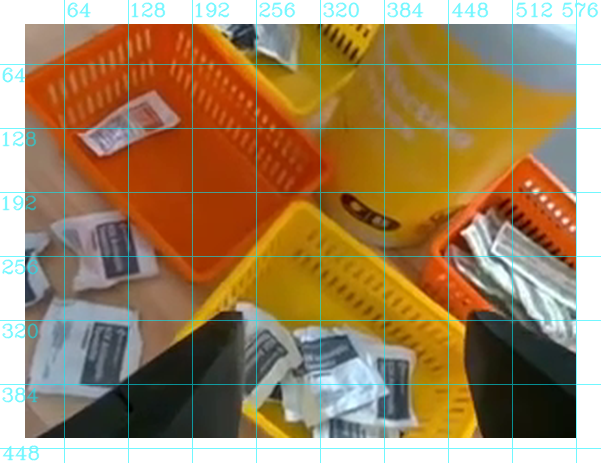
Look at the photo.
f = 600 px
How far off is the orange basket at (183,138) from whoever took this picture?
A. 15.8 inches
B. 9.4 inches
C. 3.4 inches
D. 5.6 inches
A
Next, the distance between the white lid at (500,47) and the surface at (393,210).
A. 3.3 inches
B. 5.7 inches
B
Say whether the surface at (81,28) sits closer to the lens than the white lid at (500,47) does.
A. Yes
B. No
B
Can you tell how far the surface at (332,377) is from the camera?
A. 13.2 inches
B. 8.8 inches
A
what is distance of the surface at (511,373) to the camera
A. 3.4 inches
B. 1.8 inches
A
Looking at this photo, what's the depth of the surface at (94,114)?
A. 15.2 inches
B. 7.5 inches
A
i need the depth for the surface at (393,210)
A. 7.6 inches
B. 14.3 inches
B
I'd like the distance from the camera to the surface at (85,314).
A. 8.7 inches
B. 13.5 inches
B
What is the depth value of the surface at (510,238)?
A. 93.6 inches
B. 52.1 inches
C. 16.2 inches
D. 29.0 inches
C
